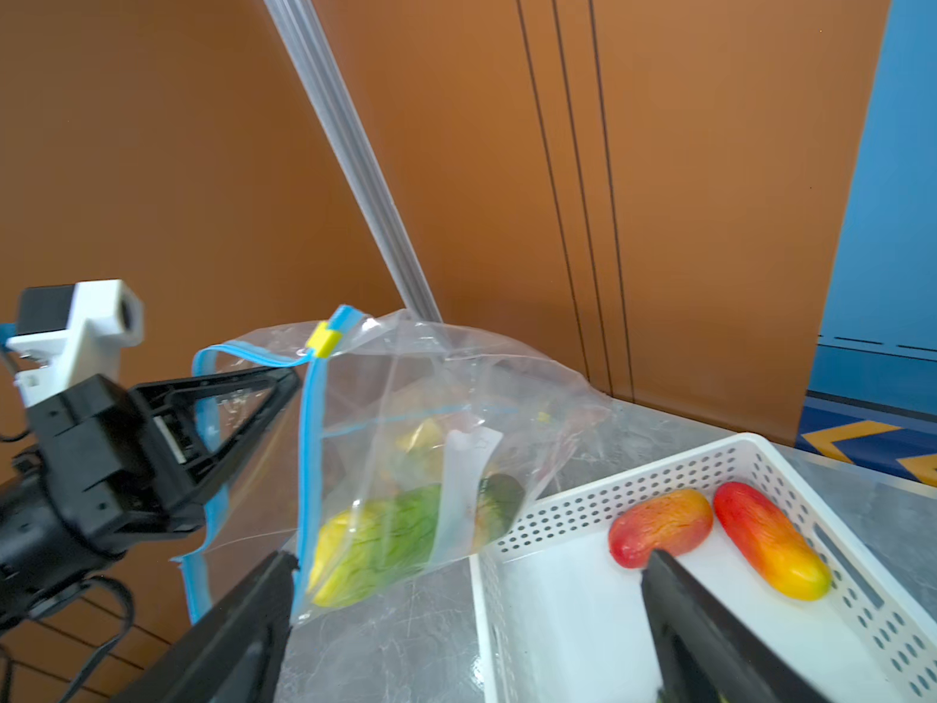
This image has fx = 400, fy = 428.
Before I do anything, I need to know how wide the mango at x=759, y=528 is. about 2.1 in
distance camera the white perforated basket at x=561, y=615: about 17.5 in
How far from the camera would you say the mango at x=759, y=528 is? about 15.8 in
